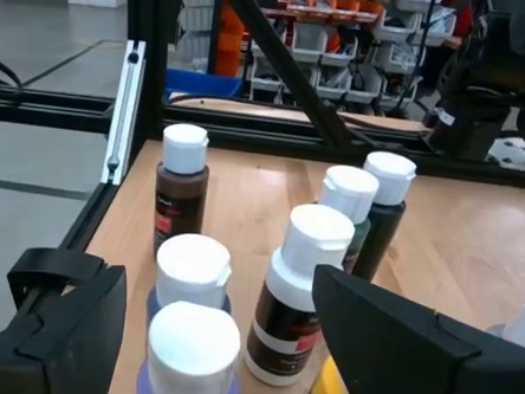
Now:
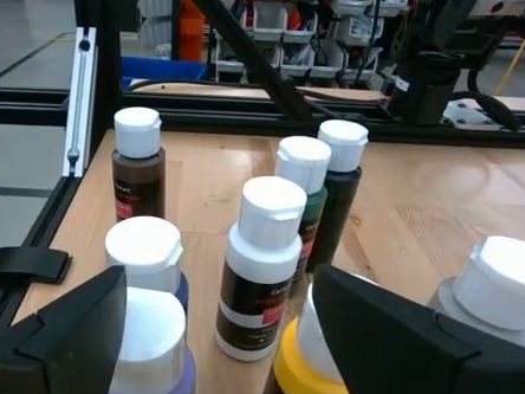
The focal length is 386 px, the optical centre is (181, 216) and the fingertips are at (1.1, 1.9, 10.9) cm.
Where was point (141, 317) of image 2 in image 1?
[194, 335]
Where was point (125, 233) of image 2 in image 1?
[178, 250]
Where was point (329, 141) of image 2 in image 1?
[376, 173]
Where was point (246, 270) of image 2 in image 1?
[286, 295]
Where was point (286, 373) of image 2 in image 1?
out of view
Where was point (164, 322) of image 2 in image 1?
[218, 340]
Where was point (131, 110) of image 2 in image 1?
[181, 127]
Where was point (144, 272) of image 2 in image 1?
[194, 290]
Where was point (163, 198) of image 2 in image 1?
[203, 214]
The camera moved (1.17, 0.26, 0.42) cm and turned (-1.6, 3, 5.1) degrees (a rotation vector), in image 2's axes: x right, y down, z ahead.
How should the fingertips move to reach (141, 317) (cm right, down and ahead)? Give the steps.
Same point in image 1: (194, 335)
Lens distortion: small
Corrected for the turn = (194, 335) rotated by (1.6, -3, -5.1) degrees = (184, 322)
Shift in x = 184 - 141 = 43 px
Pixels from centre = 184 - 181 = 3 px
Depth = (focal length · move right - pixels from centre · move ahead) / shift = (386 · 1.17 - 3 · 0.42) / 43 = (451.62 - 1.26) / 43 = 450.36 / 43 = 10.5 cm
Right of the camera = (x - centre x) · depth / focal length = (141 - 181) · 10.5 / 386 = -1.1 cm
Down from the camera = (y - centre y) · depth / focal length = (317 - 216) · 10.5 / 386 = 2.7 cm
Offset = (right, down, depth) - fingertips = (-1.1, 2.7, 10.5) - (1.1, 1.9, 10.9) = (-2.2, 0.8, -0.4) cm
Between the fingers? maybe
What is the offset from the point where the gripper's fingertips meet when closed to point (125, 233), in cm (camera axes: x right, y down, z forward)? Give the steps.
Same point in image 1: (178, 250)
Lens distortion: small
Corrected for the turn = (178, 250) rotated by (1.6, -3, -5.1) degrees = (160, 240)
Shift in x = 160 - 125 = 35 px
Pixels from centre = 160 - 181 = -21 px
Depth = (focal length · move right - pixels from centre · move ahead) / shift = (386 · 1.17 - (-21) · 0.42) / 35 = (451.62 - (-8.82)) / 35 = 460.44 / 35 = 13.2 cm
Right of the camera = (x - centre x) · depth / focal length = (125 - 181) · 13.2 / 386 = -1.9 cm
Down from the camera = (y - centre y) · depth / focal length = (233 - 216) · 13.2 / 386 = 0.6 cm
Offset = (right, down, depth) - fingertips = (-1.9, 0.6, 13.2) - (1.1, 1.9, 10.9) = (-3.0, -1.3, 2.3) cm
Between the fingers? no
